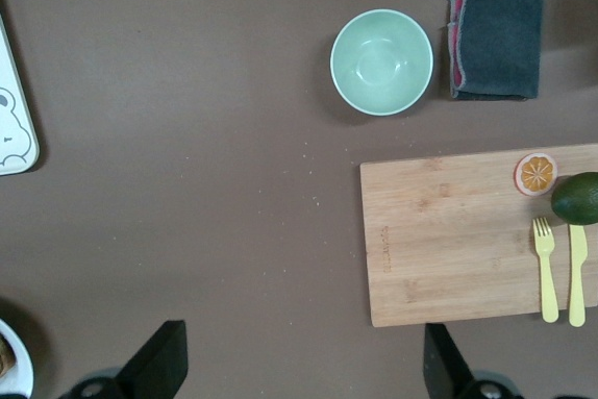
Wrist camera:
> What forward distance along the gripper's axis separates the fingertips from the blue bowl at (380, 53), in inches? Format: JSON
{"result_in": 14.3}
> How far are the fingers' ends from the wooden cutting board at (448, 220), in inches? Format: JSON
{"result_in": 16.4}
> What is the up/down distance the TCP must travel in the tool frame to align with the blue bowl, in inches? Format: JSON Count down as positive.
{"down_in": -7.3}
